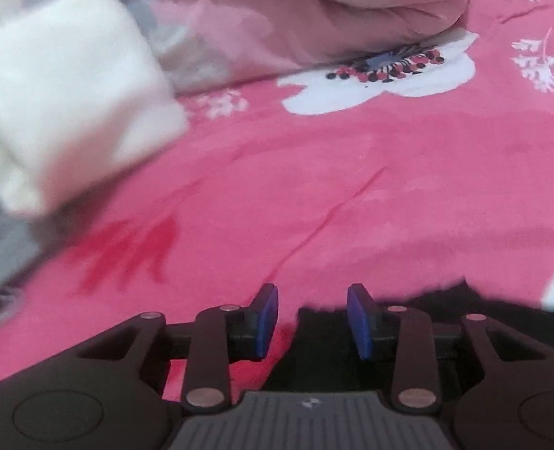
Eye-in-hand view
- How far back from the lens is the surface at column 95, row 206? Report lengths in centimeters.
- approx. 35.4 centimetres
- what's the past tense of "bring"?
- brought
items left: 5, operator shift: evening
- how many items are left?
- 5 items
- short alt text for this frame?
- Gripper over a pink floral sheet
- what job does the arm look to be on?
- handling cloth, maybe folding laundry
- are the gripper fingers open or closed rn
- open
